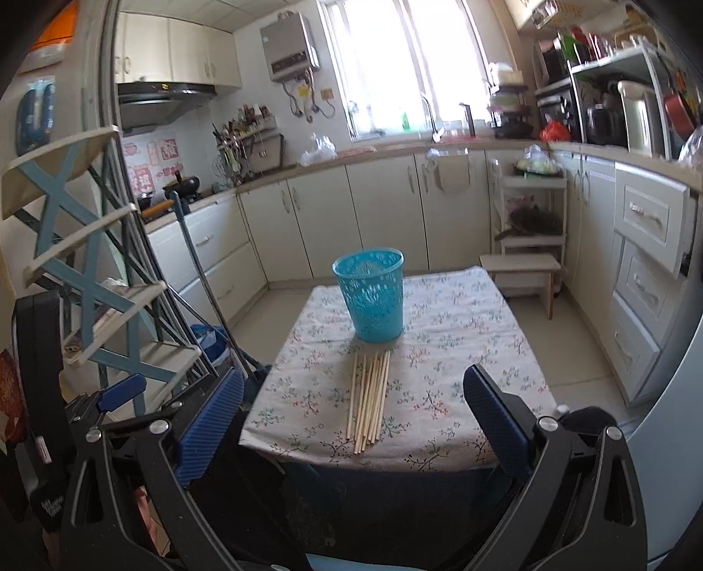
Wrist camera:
How far away from the viewer does the surface at (307, 85) sit, in feet? Leave out the unit. -> 5.1
Can you estimate how far the surface at (364, 171) is from the surface at (423, 350), in feet? Leave out the unit. -> 3.7
How far back from the surface at (423, 350) is the surface at (389, 162) along the optical axis, in feet? Leave out the unit. -> 2.6
Q: distance between the surface at (307, 85) and the surface at (389, 162), in feet? Leave out the unit. -> 3.4
Could you estimate how far the surface at (396, 350) is from the camera, in feet? Leave out the unit. -> 1.7
please estimate depth for the surface at (364, 171)
Use feet. Leave out the unit. -> 4.4
is the surface at (458, 211) closer than 2 feet to the camera
True or false? -> false
